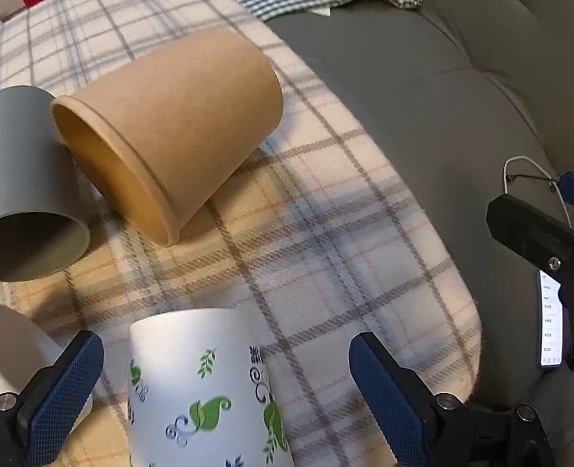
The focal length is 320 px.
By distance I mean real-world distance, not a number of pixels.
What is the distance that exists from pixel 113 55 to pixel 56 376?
260 mm

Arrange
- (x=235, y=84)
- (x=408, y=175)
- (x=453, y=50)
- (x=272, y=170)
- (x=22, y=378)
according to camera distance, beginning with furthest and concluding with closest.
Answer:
(x=453, y=50), (x=408, y=175), (x=272, y=170), (x=235, y=84), (x=22, y=378)

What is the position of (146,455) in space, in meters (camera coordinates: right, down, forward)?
(-0.043, 0.074, 0.081)

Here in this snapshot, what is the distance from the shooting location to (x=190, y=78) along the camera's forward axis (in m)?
0.114

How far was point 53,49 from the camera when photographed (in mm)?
217

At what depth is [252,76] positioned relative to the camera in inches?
5.25

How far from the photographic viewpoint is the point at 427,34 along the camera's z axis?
0.631 metres

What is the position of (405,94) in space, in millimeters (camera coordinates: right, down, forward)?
(226, -250, 525)

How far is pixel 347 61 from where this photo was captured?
0.539 meters

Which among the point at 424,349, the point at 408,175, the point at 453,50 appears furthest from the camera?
the point at 453,50

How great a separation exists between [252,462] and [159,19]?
33.8 centimetres

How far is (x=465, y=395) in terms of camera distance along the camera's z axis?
15.7 cm

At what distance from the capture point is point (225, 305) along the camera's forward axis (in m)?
0.158

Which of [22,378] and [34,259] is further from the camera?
[34,259]

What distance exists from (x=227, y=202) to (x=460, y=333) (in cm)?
16.2

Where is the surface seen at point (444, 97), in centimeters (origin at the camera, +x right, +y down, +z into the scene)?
(32.4, -26.5, 54.3)

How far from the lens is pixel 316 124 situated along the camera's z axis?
0.208m

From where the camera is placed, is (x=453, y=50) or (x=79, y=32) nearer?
(x=79, y=32)

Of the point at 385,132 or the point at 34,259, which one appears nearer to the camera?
the point at 34,259

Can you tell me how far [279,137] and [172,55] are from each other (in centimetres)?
9.5

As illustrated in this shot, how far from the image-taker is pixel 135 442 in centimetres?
8.6

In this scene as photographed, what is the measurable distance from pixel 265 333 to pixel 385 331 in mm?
66
